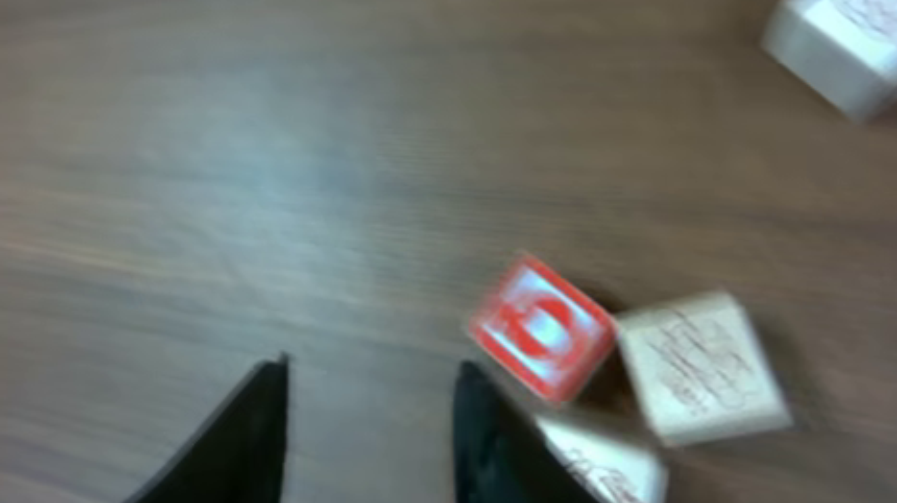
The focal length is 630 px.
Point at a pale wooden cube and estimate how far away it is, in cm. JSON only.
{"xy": [872, 18], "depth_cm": 16.5}
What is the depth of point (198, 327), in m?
0.250
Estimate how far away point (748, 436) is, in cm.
17.3
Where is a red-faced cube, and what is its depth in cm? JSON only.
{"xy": [540, 327], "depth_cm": 17.4}
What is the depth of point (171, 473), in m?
0.061
